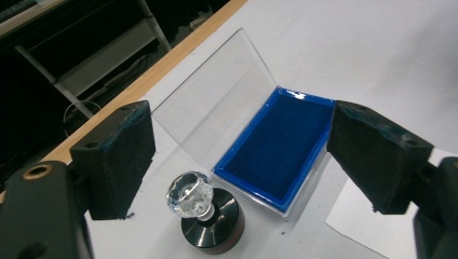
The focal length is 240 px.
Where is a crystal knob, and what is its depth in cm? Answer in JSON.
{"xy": [189, 194], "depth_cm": 16.4}
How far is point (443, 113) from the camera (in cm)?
22.0
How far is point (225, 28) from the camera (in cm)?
47.0
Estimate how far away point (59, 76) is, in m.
1.37
